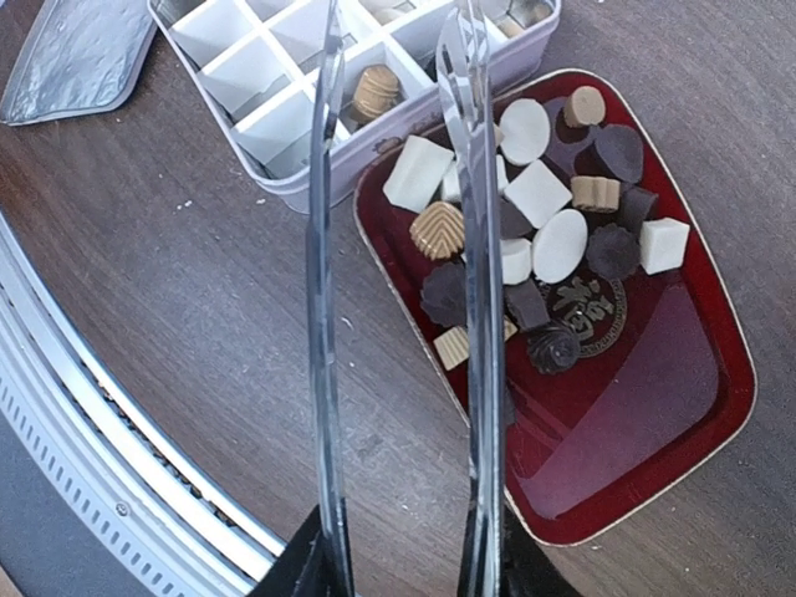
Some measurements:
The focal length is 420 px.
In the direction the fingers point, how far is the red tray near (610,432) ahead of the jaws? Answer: The approach depth from the fingertips to the red tray near (610,432) is about 10.4 cm.
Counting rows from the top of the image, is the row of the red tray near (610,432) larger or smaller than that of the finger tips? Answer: The row number is smaller for the red tray near (610,432).
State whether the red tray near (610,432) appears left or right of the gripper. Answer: To bring the tool in line with the red tray near (610,432), nudge it right.
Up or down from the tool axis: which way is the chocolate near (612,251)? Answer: In the tool frame, the vertical direction toward the chocolate near (612,251) is up.
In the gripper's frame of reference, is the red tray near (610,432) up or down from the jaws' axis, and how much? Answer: The up/down move of the end effector in its own frame that lines it up with the red tray near (610,432) is 7.2 cm down.
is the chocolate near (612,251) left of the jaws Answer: no
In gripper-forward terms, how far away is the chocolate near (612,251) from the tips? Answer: Along the gripper's pointing direction, the chocolate near (612,251) lies ahead of the fingertips by 12.9 cm.
